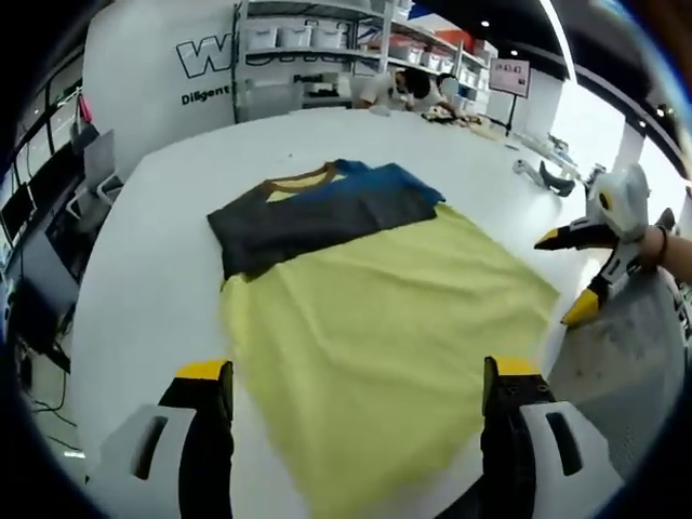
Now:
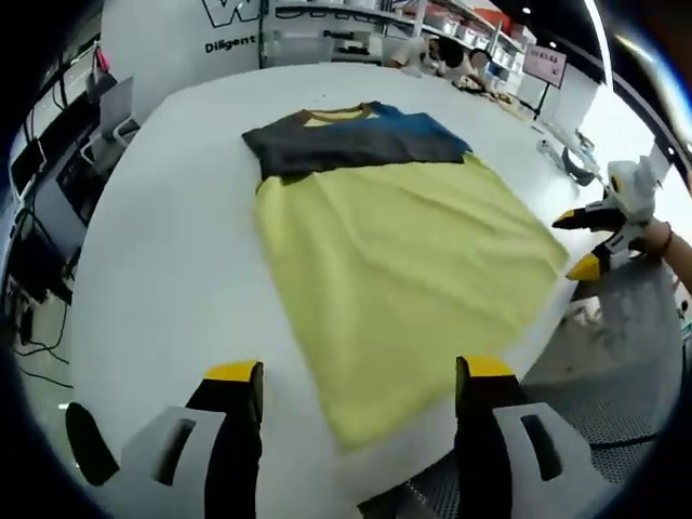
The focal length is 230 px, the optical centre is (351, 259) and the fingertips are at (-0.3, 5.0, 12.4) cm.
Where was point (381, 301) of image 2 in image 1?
[348, 400]
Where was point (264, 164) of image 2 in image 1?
[226, 259]
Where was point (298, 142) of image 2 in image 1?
[260, 226]
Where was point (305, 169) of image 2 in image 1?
[267, 261]
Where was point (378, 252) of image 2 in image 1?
[345, 350]
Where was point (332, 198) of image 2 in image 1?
[295, 292]
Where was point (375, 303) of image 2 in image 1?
[343, 404]
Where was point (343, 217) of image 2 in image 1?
[306, 314]
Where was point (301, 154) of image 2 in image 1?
[262, 242]
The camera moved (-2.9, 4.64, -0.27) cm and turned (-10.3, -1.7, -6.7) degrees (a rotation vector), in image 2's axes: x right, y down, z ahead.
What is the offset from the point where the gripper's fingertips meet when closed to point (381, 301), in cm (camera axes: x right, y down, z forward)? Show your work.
In image 1: (348, 400)
Lens distortion: too large to triangulate
Estimated depth: about 16.6 cm
Right of the camera = (x - centre x) * depth / focal length = (381 - 351) * 16.6 / 230 = 2.2 cm
Down from the camera = (y - centre y) * depth / focal length = (301 - 259) * 16.6 / 230 = 3.0 cm
From the fingertips = (right, down, depth) - fingertips = (2.2, 3.0, 16.6) - (-0.3, 5.0, 12.4) = (2.5, -2.0, 4.2) cm
Between the fingers? no
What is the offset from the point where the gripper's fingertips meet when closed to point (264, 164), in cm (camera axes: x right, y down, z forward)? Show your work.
In image 1: (226, 259)
Lens distortion: too large to triangulate
Estimated depth: about 22.6 cm
Right of the camera: about -9.6 cm
Down from the camera: about -10.5 cm
From the fingertips = (right, down, depth) - fingertips = (-9.6, -10.5, 22.6) - (-0.3, 5.0, 12.4) = (-9.3, -15.5, 10.2) cm
Between the fingers? no
